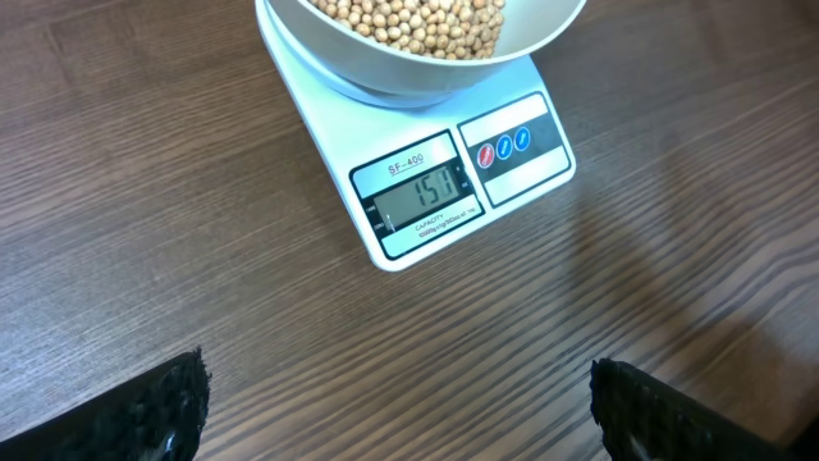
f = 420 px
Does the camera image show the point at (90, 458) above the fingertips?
No.

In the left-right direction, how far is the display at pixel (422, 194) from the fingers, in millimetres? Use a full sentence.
The sideways correction needed to align the end effector with the display at pixel (422, 194) is 7 millimetres right.

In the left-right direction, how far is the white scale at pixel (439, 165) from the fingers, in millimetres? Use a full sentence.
The sideways correction needed to align the end effector with the white scale at pixel (439, 165) is 17 millimetres right.

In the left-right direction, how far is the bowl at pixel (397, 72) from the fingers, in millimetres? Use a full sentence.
The sideways correction needed to align the end effector with the bowl at pixel (397, 72) is 5 millimetres left.

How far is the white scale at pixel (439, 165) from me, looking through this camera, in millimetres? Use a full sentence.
Relative to the camera, the white scale at pixel (439, 165) sits at a depth of 244 millimetres.

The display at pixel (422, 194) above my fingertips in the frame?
Yes.

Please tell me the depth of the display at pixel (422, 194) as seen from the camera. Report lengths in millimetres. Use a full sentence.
The distance from the camera to the display at pixel (422, 194) is 241 millimetres.

